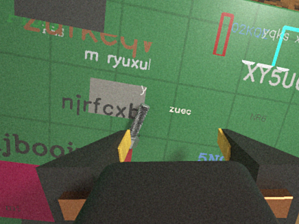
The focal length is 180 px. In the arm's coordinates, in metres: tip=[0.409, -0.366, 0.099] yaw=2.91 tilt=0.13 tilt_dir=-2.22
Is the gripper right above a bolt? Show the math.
Bolt: at (138, 124)
Going straight down, the gripper lands at: (172, 123)
Offset right in the picture ≈ -0.033 m
Offset up in the picture ≈ 0.004 m
Picture right, in the arm's axes = (cos(yaw), sin(yaw)) = (cos(2.91), sin(2.91)) = (-0.973, 0.230)
Picture up, in the arm's axes = (-sin(yaw), cos(yaw)) = (-0.230, -0.973)
Move = offset right × picture right + offset up × picture up = -0.033 × (-0.973, 0.230) + 0.004 × (-0.230, -0.973) = (0.031, -0.011) m
Goal = tip + move = (0.409, -0.366) + (0.031, -0.011) = (0.440, -0.377) m
Length of the move = √(0.031² + (-0.011)²) = 0.033 m
Lined up (within 0.02 m)? 0.033 ≥ 0.02, so no
